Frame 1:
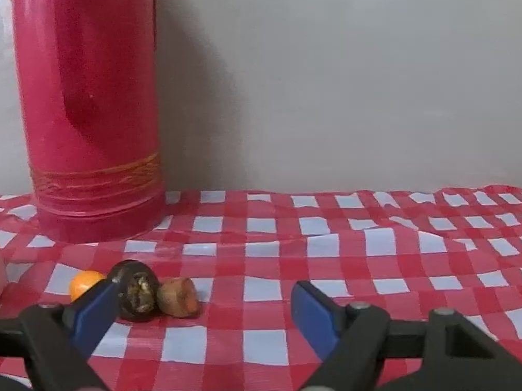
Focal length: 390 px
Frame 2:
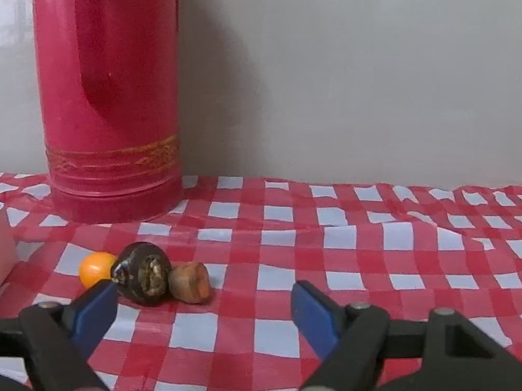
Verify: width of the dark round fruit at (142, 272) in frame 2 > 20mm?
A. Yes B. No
A.
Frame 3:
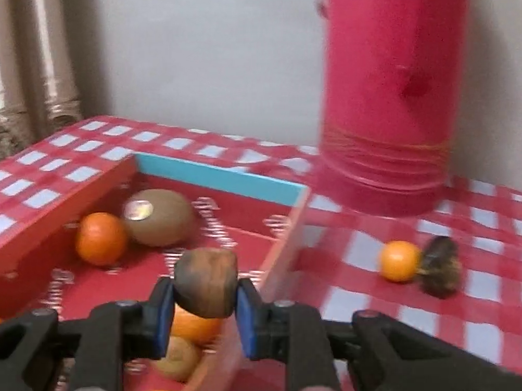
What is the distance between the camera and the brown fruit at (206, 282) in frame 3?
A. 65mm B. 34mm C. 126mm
C.
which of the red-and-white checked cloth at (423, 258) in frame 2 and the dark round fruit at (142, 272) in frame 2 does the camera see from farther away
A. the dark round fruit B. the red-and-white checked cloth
B.
